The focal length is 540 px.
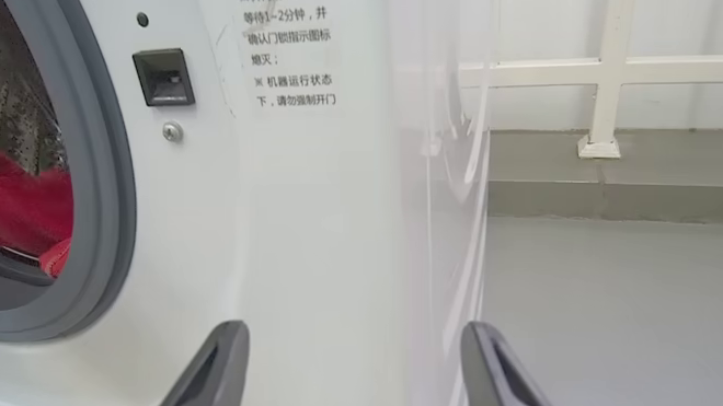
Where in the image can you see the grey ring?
(96, 185)

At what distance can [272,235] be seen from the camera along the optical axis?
0.714ft

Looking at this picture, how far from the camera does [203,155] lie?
0.744ft

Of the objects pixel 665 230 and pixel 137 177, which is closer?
pixel 137 177

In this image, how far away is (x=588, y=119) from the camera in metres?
1.01

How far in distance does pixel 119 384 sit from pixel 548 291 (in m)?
0.62

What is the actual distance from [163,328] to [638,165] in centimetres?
87.6

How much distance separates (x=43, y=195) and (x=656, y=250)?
827 mm

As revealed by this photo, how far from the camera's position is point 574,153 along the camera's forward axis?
982 millimetres

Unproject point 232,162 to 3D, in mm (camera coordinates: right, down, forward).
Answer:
(-54, -16, 224)

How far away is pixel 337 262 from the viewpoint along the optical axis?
0.706ft

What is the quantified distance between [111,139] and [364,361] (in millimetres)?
151

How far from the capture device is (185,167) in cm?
23.2

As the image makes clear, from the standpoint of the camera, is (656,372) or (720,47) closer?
(656,372)

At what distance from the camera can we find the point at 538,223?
93.8cm

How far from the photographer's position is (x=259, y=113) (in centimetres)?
19.0

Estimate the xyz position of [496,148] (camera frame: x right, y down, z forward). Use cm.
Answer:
(25.0, -9.9, 102.9)
